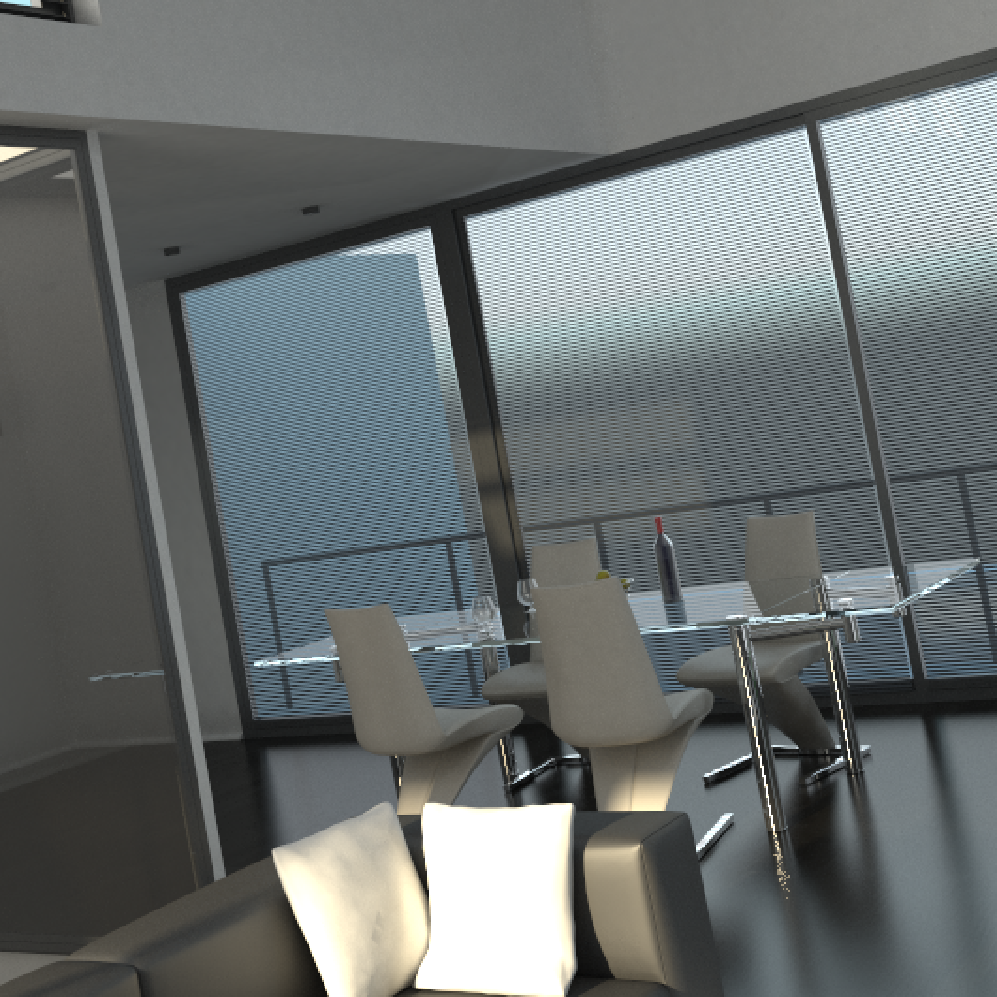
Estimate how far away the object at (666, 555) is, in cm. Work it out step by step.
Opposite edges: (658, 515), (674, 603)
Physical size ≈ 34.4 cm
Apparent size = √((674 − 658)² + (603 − 515)²) = 89 px
Focal length ≈ 1670 px
Depth = focal length × physical size ÷ apparent size = 1670 × 34.4 ÷ 89 = 645.5 cm
